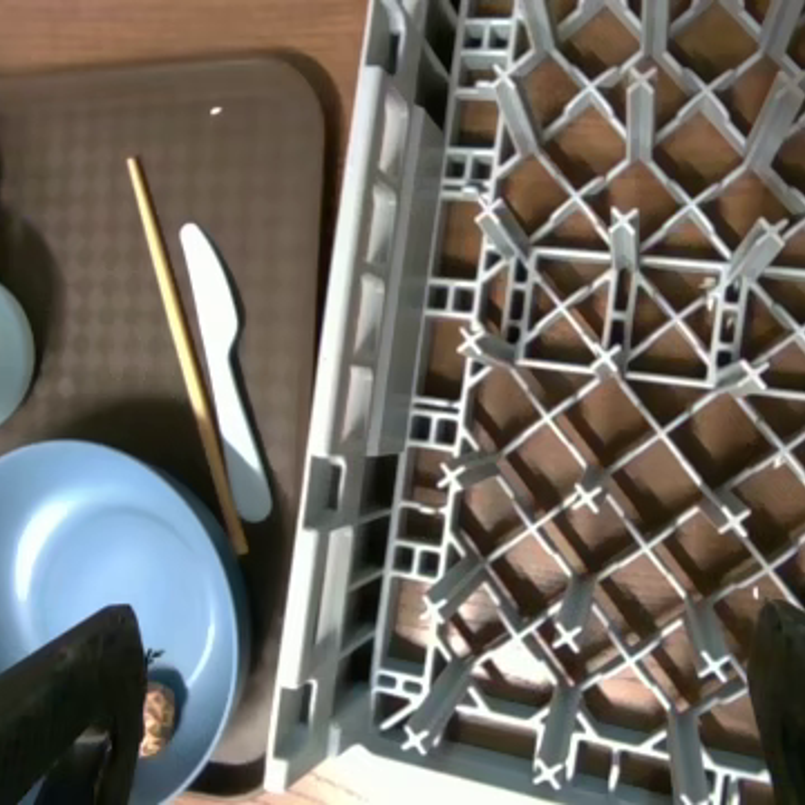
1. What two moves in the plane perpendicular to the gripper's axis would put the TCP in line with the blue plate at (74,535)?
left: 22.7 centimetres; down: 18.0 centimetres
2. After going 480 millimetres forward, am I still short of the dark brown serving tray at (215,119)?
no
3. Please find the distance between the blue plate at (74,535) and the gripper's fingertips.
~40.5 centimetres
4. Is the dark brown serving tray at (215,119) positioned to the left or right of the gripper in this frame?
left
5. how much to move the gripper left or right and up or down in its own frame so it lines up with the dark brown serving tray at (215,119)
left: 14.1 centimetres; up: 4.5 centimetres
